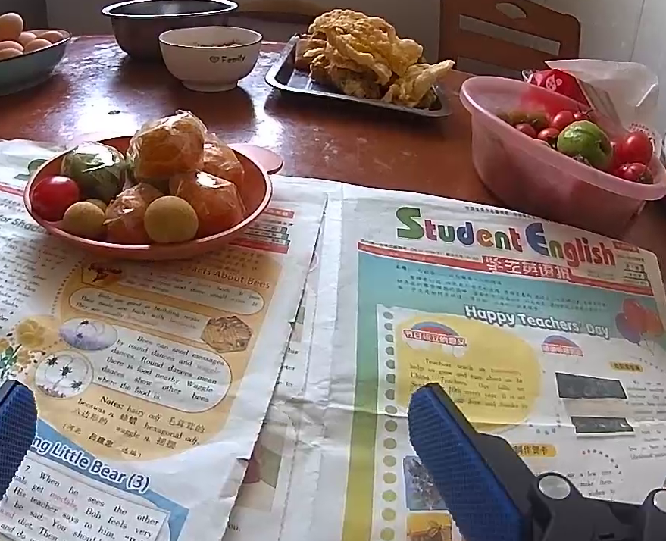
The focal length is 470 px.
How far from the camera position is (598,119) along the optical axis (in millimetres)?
407

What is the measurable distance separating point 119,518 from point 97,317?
10.5 cm

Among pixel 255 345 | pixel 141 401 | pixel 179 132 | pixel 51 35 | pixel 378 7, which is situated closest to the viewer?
pixel 141 401

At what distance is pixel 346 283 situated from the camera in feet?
0.85

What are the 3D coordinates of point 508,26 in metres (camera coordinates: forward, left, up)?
(1.025, -0.489, 0.607)

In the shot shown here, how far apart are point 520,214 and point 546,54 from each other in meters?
0.99

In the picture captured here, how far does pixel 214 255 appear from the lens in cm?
25.9

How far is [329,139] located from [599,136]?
233 mm

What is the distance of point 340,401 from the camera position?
200 mm

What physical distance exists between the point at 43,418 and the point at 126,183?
0.16 m

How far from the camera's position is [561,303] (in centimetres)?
27.8

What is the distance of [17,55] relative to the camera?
15.07 inches

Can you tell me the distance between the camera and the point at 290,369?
0.21 meters

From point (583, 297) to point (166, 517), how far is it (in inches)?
10.95

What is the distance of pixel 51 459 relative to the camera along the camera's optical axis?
5.78 inches

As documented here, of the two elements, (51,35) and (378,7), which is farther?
(378,7)

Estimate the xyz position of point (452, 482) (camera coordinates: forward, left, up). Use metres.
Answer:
(0.093, -0.028, -0.046)

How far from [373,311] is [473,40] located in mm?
1039

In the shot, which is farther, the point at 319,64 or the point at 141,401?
the point at 319,64

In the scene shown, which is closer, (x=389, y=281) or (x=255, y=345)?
(x=255, y=345)

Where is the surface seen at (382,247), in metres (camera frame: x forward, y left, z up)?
(0.288, -0.031, 0.014)

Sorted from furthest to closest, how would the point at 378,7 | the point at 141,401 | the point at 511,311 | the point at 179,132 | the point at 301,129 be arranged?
the point at 378,7, the point at 301,129, the point at 511,311, the point at 179,132, the point at 141,401

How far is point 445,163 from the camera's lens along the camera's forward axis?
40.4cm
